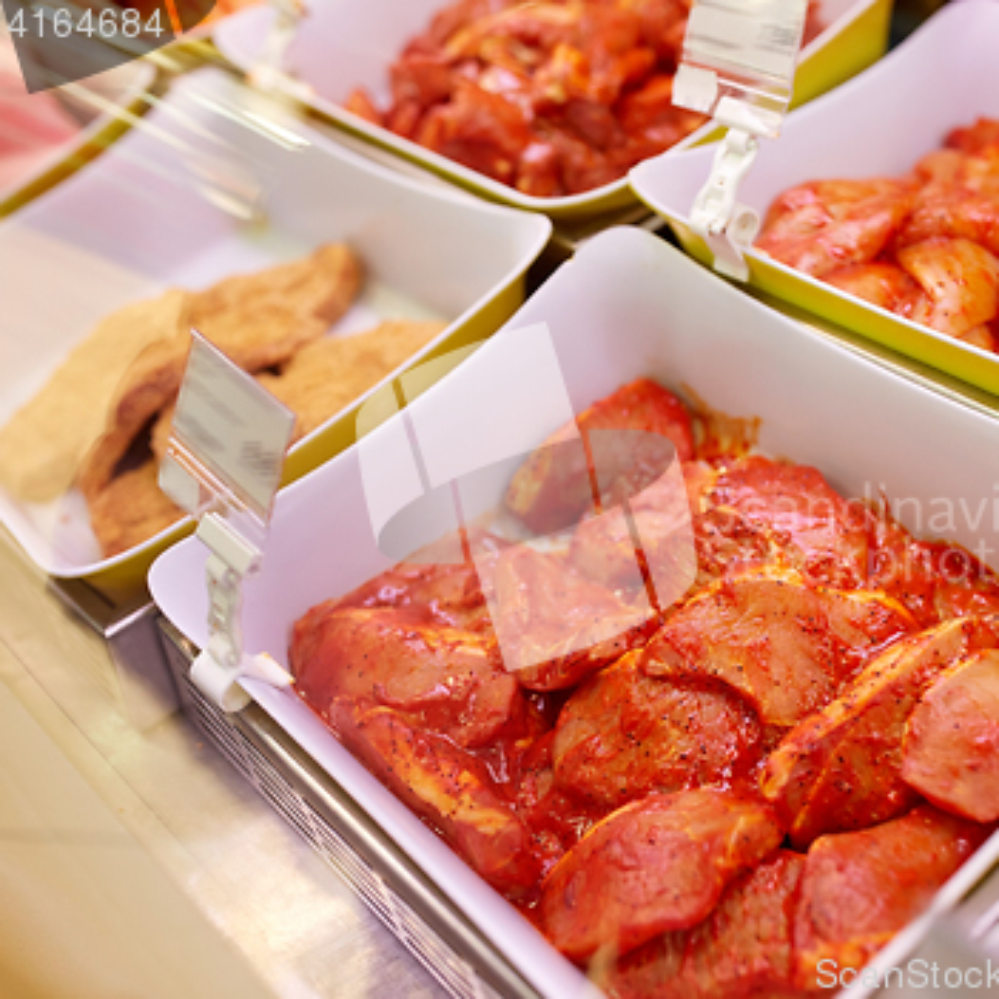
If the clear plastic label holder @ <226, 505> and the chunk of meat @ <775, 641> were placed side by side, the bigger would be the clear plastic label holder.
